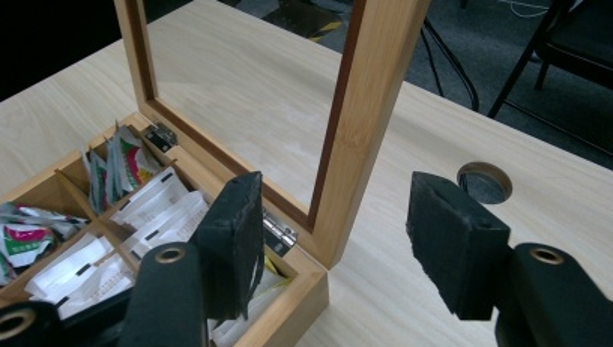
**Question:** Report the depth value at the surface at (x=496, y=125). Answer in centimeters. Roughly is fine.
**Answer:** 35cm.

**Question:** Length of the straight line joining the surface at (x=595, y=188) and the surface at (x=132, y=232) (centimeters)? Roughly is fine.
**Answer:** The distance is about 40cm.

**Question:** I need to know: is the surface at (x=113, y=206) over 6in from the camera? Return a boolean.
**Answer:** true

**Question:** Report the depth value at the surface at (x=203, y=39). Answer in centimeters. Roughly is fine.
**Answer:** Around 21cm.

